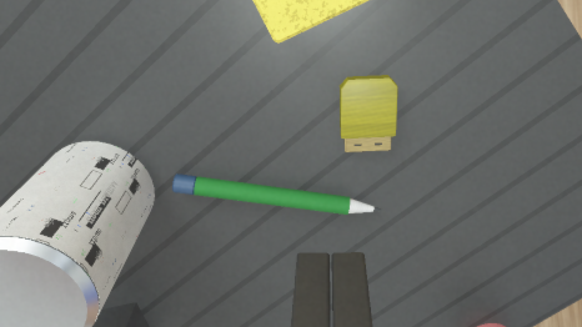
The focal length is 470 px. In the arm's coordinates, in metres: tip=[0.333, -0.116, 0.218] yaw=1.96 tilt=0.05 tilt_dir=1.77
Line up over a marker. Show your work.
Marker: pixel (269, 195)
Where the gripper would land: (316, 105)
Gap right in the picture ≈ -0.035 m
Gap up in the picture ≈ -0.061 m
Picture right, in the arm's axes = (cos(yaw), sin(yaw)) = (cos(1.96), sin(1.96)) = (-0.379, 0.925)
Picture up, in the arm's axes = (-sin(yaw), cos(yaw)) = (-0.925, -0.379)
Move = gap right * picture right + gap up * picture up = -0.035 * (-0.379, 0.925) + (-0.061) * (-0.925, -0.379) = (0.070, -0.009) m
New position = tip + move = (0.333, -0.116) + (0.070, -0.009) = (0.403, -0.125) m
Length of the move = sqrt(0.070^2 + (-0.009)^2) = 0.071 m
Already lined up (within 0.02 m)? 0.071 >= 0.02, so no
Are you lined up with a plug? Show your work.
Plug: pixel (367, 112)
Where the gripper would land: (316, 105)
Gap right in the picture ≈ 0.033 m
Gap up in the picture ≈ -0.004 m
Picture right, in the arm's axes = (cos(yaw), sin(yaw)) = (cos(1.96), sin(1.96)) = (-0.379, 0.925)
Picture up, in the arm's axes = (-sin(yaw), cos(yaw)) = (-0.925, -0.379)
Move = gap right * picture right + gap up * picture up = 0.033 * (-0.379, 0.925) + (-0.004) * (-0.925, -0.379) = (-0.009, 0.032) m
New position = tip + move = (0.333, -0.116) + (-0.009, 0.032) = (0.324, -0.084) m
Length of the move = sqrt((-0.009)^2 + 0.032^2) = 0.033 m
Lined up (within 0.02 m)? 0.033 >= 0.02, so no
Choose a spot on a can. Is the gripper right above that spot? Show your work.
Can: pixel (68, 242)
Where the gripper would land: (316, 105)
Gap right in the picture ≈ -0.126 m
Gap up in the picture ≈ -0.030 m
Picture right, in the arm's axes = (cos(yaw), sin(yaw)) = (cos(1.96), sin(1.96)) = (-0.379, 0.925)
Picture up, in the arm's axes = (-sin(yaw), cos(yaw)) = (-0.925, -0.379)
Move = gap right * picture right + gap up * picture up = -0.126 * (-0.379, 0.925) + (-0.030) * (-0.925, -0.379) = (0.076, -0.105) m
New position = tip + move = (0.333, -0.116) + (0.076, -0.105) = (0.409, -0.221) m
Length of the move = sqrt(0.076^2 + (-0.105)^2) = 0.130 m
Lined up (within 0.02 m)? 0.130 >= 0.02, so no
